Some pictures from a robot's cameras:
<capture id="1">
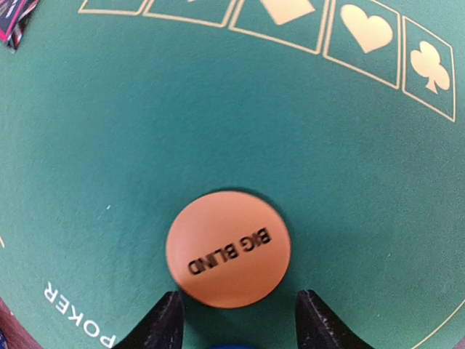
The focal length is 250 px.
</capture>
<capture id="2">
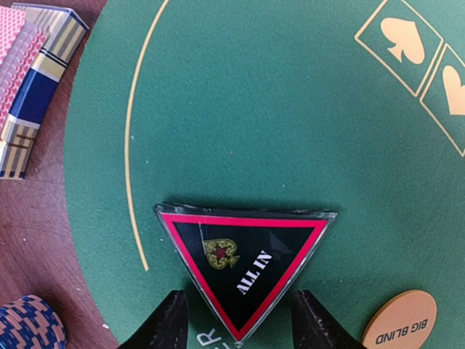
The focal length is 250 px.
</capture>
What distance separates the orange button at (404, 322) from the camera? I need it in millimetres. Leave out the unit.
90
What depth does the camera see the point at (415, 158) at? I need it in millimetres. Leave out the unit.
96
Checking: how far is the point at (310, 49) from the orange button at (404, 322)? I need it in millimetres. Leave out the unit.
143
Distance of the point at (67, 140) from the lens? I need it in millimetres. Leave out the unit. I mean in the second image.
98
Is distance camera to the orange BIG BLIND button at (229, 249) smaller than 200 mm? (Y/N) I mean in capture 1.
Y
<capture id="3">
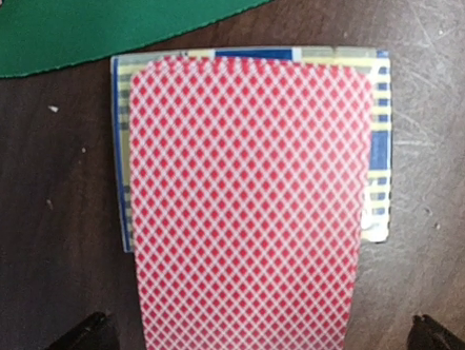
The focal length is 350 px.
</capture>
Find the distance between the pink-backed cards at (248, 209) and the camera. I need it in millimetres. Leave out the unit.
94
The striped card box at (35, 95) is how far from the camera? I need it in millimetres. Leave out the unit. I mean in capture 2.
89
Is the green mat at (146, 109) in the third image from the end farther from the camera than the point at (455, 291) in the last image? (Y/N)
N
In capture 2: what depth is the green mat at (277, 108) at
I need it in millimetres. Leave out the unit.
97
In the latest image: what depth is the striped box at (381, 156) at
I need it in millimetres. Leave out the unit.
106
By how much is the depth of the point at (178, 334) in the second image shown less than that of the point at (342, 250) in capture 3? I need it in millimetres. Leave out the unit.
22
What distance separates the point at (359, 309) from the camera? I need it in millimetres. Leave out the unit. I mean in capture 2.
95
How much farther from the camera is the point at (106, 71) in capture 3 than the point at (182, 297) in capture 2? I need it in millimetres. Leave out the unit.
42
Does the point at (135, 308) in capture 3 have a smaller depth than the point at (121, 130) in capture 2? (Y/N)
N
